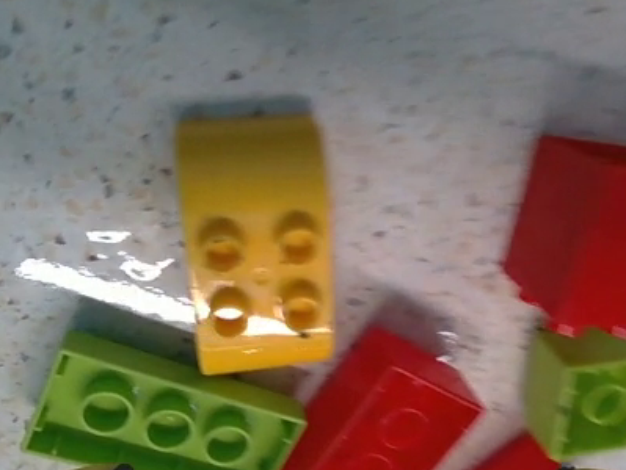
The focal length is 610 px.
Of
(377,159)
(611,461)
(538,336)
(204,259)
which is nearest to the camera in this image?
(204,259)

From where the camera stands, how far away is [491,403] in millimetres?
183

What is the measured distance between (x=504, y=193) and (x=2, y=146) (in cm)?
12.0

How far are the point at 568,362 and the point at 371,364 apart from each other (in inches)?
2.12

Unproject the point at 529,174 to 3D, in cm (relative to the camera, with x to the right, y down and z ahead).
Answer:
(5.6, -1.5, 15.6)

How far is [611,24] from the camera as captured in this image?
0.147 m

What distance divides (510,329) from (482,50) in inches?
3.11

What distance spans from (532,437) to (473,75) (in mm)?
112

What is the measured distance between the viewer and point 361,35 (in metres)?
0.139

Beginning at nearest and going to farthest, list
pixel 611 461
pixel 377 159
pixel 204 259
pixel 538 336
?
pixel 204 259, pixel 377 159, pixel 538 336, pixel 611 461

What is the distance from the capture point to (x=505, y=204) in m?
0.160

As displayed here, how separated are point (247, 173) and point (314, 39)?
1.35 inches

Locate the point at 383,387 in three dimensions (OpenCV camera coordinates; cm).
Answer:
(1.7, 3.7, 14.6)

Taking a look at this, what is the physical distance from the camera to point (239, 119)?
5.49 inches

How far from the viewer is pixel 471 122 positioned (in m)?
0.150

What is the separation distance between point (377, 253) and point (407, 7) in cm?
5.9

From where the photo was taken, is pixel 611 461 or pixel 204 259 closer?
pixel 204 259

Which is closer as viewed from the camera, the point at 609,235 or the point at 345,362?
the point at 609,235

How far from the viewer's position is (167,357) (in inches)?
6.28

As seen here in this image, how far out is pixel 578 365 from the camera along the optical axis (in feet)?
0.512

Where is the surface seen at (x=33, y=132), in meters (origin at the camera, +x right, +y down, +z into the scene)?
(-0.060, -0.022, 0.135)

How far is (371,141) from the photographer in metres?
0.148

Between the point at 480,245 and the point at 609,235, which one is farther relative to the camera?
the point at 480,245
